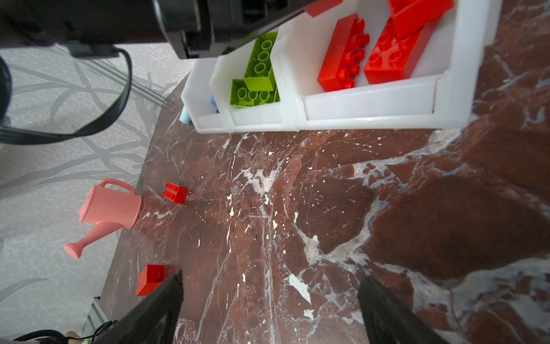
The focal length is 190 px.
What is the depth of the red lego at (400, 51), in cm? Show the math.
Real size ≈ 3.5 cm
Edge pixels: (378, 40), (418, 60)
Size in the image = √((418 − 378)² + (60 − 40)²) = 45 px
Distance from the camera = focal length × real size / size in the image = 190 × 3.5 / 45 = 14.8 cm
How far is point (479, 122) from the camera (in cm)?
12.4
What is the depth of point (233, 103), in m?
0.25
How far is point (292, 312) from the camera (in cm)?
16.8
